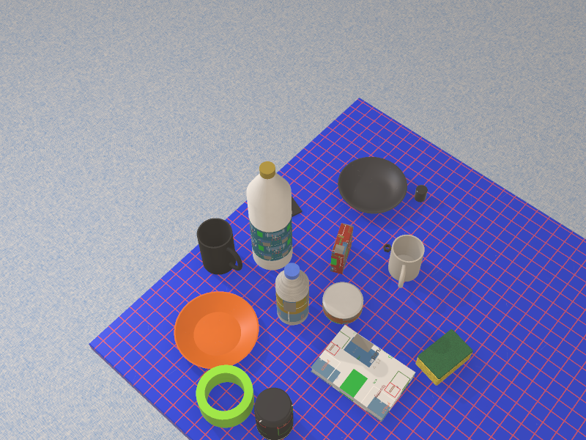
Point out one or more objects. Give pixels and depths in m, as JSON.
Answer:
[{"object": "book", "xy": [362, 372], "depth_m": 1.516}, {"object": "mug", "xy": [406, 252], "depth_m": 1.673}]

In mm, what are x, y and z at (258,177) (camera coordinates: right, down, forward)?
(-66, -80, 1458)

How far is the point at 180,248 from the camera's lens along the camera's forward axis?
2645 millimetres

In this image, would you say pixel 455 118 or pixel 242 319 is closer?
pixel 242 319

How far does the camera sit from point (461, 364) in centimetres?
153.5

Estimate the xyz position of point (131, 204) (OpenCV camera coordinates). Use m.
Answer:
(-0.579, -0.056, 2.750)

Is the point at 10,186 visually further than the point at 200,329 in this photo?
Yes

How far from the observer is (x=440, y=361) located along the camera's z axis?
150.7cm

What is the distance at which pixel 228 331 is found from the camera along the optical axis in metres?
1.587

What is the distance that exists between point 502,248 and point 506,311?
15.3cm

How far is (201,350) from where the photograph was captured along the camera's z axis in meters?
1.563

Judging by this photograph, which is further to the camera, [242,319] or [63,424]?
[63,424]

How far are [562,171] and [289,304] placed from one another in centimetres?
166.3

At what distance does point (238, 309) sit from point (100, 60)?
1.877 metres

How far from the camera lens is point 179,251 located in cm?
263.9

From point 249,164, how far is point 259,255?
4.083 ft

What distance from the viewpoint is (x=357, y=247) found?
1.699 metres

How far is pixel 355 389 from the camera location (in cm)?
149.7
